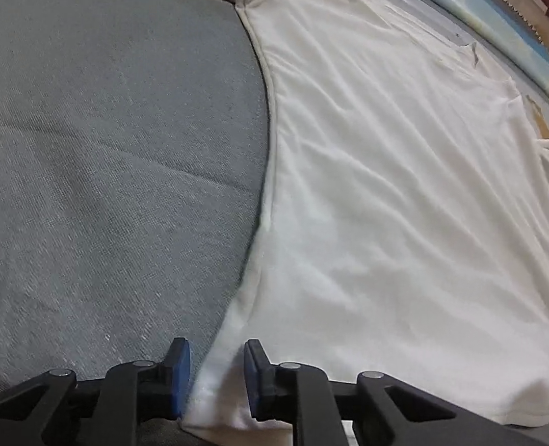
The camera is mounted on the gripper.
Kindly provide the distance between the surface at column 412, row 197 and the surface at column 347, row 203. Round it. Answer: roughly 7 centimetres
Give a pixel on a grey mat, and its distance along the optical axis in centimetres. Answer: column 26, row 145, 18 centimetres
